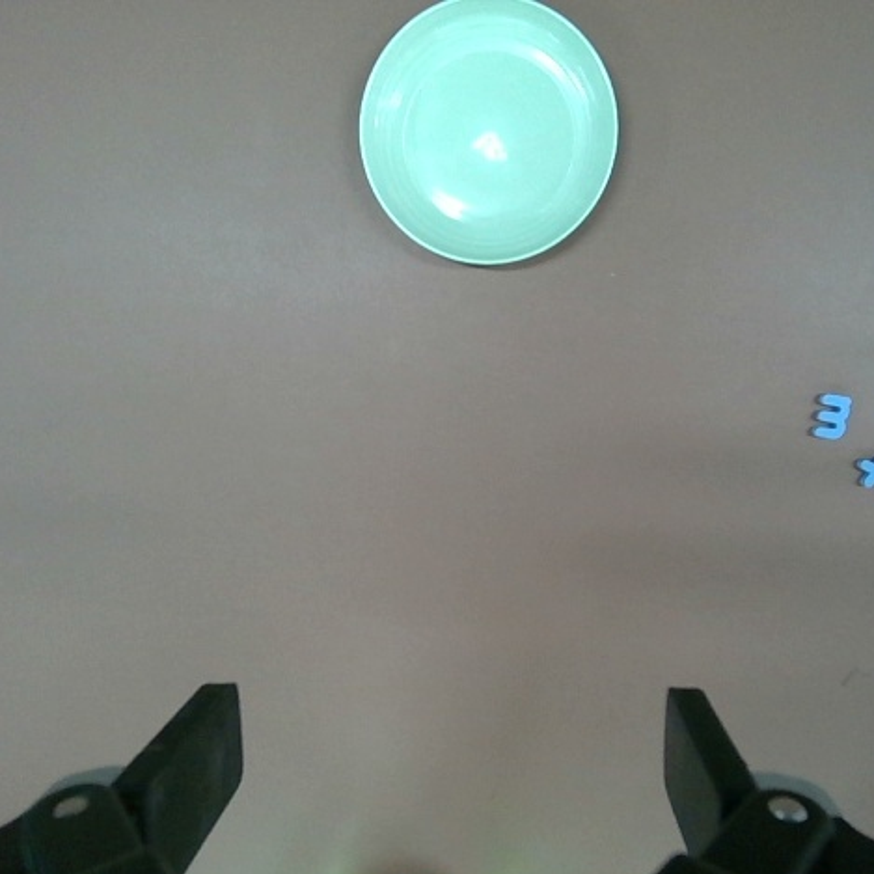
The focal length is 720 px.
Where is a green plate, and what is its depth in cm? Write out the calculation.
Pixel: (489, 101)
Edges: (360, 132), (617, 132)
Span in pixels = 617 − 360 = 257 px
Physical span ≈ 19.8 cm
Distance = focal length × physical span ÷ span in pixels = 720 × 19.8 ÷ 257 = 55.5 cm
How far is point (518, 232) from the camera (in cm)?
57.8
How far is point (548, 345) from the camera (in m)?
0.601
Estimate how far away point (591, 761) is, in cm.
66.0
